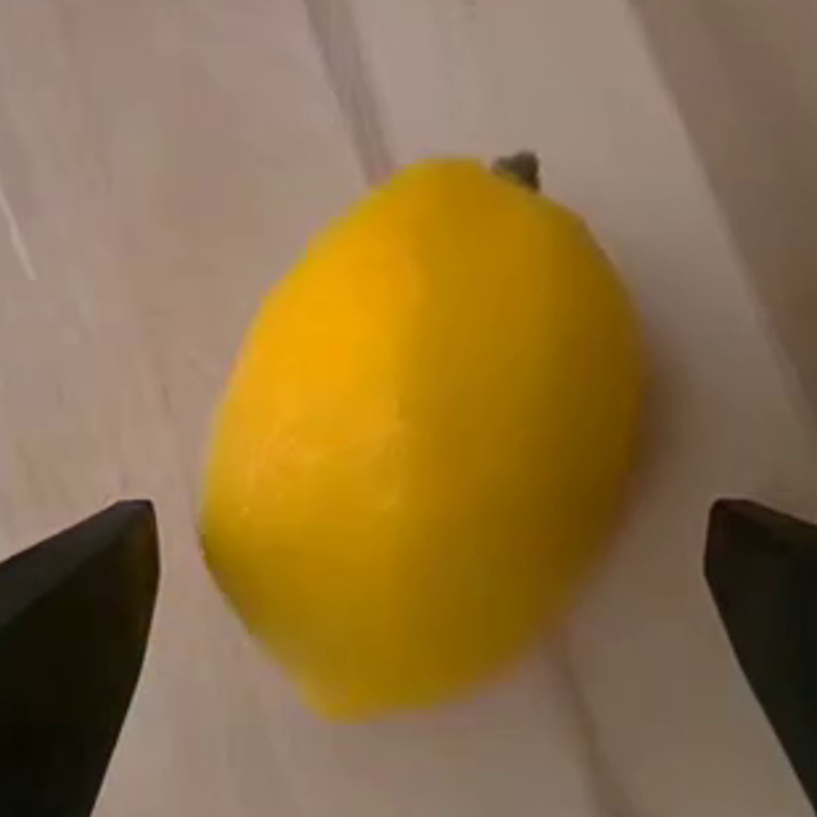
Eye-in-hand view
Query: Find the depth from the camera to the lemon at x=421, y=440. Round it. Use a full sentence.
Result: The camera is separated from the lemon at x=421, y=440 by 9 centimeters.
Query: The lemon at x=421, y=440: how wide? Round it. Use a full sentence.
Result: The breadth of the lemon at x=421, y=440 is about 6 centimeters.
